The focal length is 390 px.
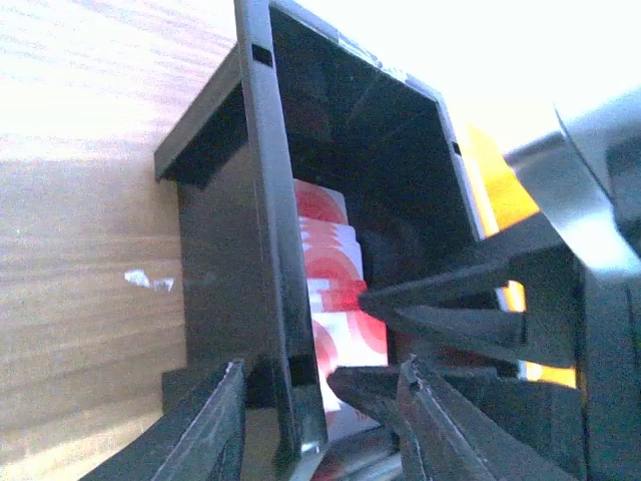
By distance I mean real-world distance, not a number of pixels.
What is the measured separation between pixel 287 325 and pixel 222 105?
0.255 feet

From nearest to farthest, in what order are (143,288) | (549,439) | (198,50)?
(549,439), (143,288), (198,50)

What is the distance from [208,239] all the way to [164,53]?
0.11 m

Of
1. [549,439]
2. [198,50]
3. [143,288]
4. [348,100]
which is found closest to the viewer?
[549,439]

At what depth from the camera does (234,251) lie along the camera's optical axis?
12.2cm

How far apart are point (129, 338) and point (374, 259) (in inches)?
4.86

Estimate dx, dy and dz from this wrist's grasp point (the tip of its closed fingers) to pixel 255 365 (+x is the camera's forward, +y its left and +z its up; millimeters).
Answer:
(9, 18, 2)

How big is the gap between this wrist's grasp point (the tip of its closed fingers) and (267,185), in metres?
0.05

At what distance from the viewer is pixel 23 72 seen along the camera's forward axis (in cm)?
14.5

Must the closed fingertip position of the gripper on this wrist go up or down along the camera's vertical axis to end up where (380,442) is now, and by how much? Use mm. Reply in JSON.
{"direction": "down", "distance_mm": 45}

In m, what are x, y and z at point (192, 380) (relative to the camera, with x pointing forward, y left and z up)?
(0.131, 0.042, -0.045)

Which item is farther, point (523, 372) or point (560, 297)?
point (523, 372)

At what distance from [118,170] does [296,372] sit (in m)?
0.12

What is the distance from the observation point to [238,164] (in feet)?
0.41

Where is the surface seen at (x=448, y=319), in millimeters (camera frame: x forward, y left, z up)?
(154, -51, -29)

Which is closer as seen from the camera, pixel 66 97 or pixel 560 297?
pixel 560 297

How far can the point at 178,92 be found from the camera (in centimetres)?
19.0

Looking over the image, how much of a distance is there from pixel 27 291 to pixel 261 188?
8.8cm

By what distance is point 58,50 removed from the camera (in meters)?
0.16

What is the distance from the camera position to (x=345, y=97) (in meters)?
0.17

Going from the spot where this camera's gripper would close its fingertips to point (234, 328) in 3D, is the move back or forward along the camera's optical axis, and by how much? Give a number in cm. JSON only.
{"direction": "forward", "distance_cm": 2.2}

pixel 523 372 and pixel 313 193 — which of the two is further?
pixel 313 193

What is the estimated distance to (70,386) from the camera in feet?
0.40

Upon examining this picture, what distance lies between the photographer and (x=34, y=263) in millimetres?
128

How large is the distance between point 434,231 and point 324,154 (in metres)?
0.07

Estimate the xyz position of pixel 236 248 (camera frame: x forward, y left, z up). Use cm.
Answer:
(12.1, 2.5, -0.1)

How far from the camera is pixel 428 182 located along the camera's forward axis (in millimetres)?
192
